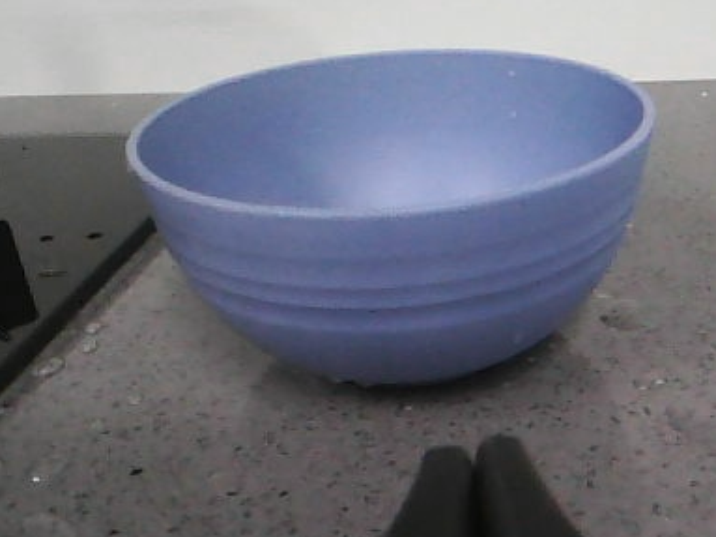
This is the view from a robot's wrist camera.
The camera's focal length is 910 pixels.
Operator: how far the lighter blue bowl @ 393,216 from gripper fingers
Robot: Around 9.7 cm to the lighter blue bowl @ 393,216.
